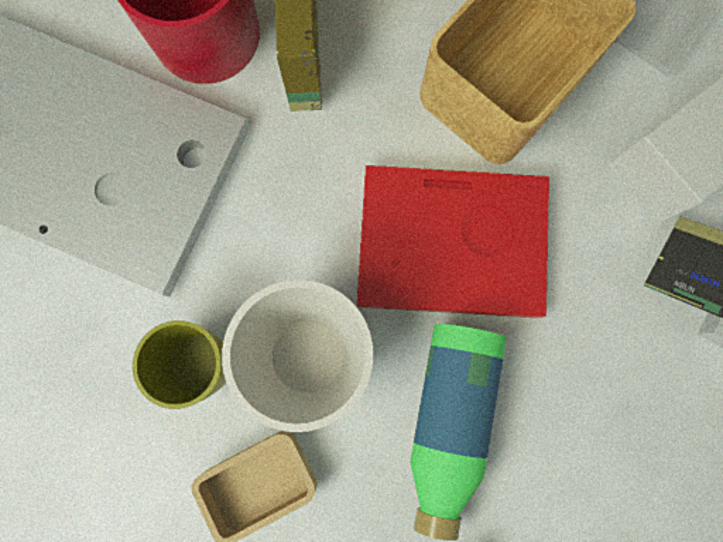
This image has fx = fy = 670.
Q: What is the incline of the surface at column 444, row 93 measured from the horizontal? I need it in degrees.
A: about 90 degrees
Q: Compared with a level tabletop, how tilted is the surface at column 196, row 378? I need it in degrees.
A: about 0 degrees
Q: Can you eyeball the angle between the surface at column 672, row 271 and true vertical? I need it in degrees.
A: about 65 degrees
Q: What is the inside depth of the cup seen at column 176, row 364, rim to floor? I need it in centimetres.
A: about 6.1 cm
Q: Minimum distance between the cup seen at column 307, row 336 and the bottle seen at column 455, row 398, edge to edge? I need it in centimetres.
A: about 4.8 cm
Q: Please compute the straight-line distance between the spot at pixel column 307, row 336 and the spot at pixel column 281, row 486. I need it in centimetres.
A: about 10.4 cm
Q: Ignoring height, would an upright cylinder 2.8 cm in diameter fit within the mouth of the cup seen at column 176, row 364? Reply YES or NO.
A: YES
